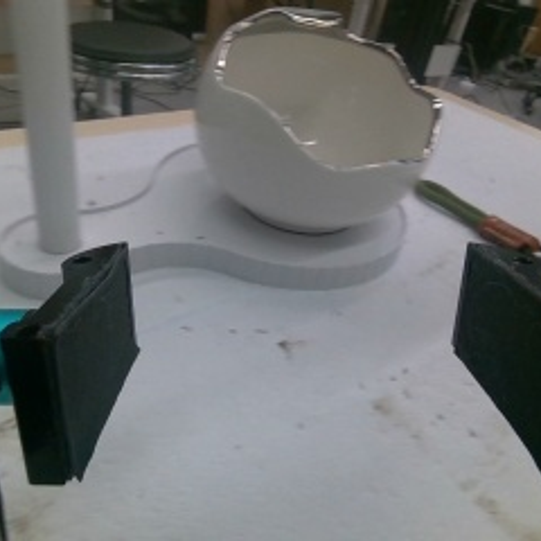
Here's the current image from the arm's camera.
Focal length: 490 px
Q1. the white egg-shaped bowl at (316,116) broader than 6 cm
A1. Yes.

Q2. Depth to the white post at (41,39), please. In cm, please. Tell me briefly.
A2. 18.9 cm.

